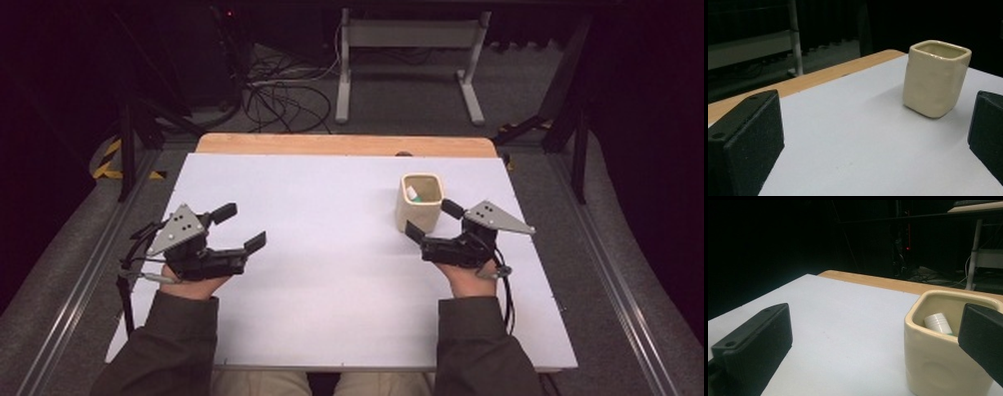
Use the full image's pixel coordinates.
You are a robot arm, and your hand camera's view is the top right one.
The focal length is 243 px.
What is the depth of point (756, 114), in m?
0.08
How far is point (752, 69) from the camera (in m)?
2.12
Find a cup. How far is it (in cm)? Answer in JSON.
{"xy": [934, 78], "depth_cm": 36.9}
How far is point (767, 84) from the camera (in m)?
1.90
